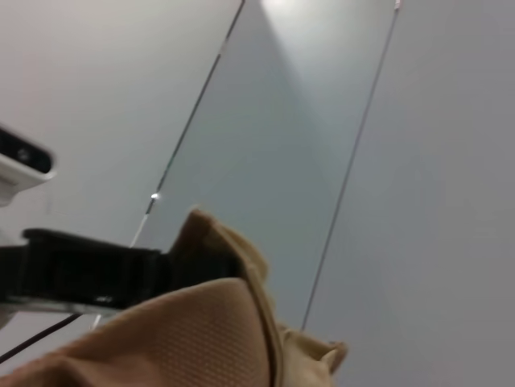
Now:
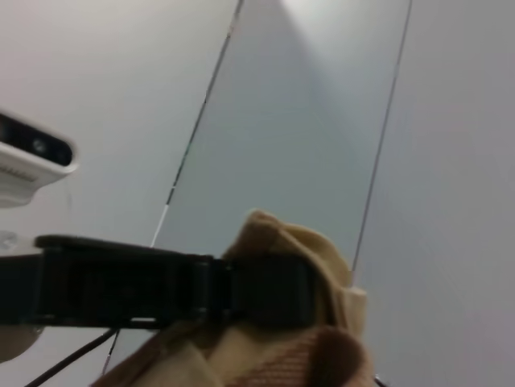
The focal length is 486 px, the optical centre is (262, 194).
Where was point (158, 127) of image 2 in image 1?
[143, 138]
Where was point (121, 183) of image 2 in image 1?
[103, 189]
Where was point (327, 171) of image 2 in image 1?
[300, 190]
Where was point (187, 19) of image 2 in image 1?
[179, 38]
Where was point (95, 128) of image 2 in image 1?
[82, 135]
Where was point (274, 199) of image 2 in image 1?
[249, 214]
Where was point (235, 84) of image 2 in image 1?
[221, 102]
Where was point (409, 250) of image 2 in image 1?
[368, 269]
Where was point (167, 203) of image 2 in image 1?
[147, 213]
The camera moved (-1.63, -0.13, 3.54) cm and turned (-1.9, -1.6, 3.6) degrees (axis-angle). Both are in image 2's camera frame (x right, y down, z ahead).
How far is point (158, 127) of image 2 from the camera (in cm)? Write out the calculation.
In image 1: (143, 138)
Lens distortion: small
Corrected for the turn = (143, 138) rotated by (1.9, 1.6, -3.6) degrees = (153, 129)
Parallax in x = 153 - 158 = -5 px, too small to triangulate
Estimated depth ≈ 89.6 cm
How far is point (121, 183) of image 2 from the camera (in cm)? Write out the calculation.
In image 1: (103, 189)
Lens distortion: small
Corrected for the turn = (103, 189) rotated by (1.9, 1.6, -3.6) degrees = (117, 182)
Parallax in x = 117 - 121 = -4 px, too small to triangulate
Estimated depth ≈ 84.2 cm
